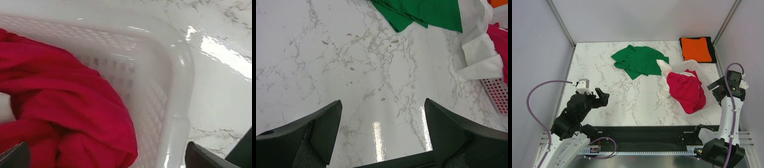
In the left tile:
How far in front of the tool tip does the white slotted basket at (175, 104) sit along the tool axis, ignoring sideways offset, in centimetres? Round it.
4
Determine the left-right offset of the white slotted basket at (175, 104) from the fingertips. Give it in centimetres. Round it. Use signs: + is right.
5
